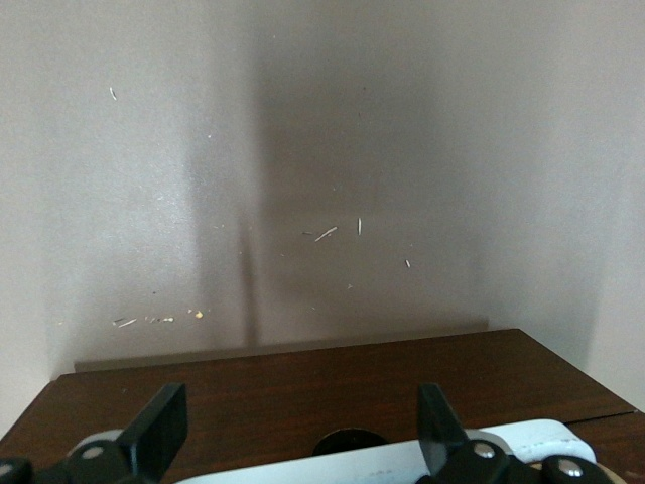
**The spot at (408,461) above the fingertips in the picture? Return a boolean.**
False

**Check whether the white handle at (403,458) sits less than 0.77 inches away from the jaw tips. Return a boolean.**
False

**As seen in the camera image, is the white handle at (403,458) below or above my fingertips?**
Below

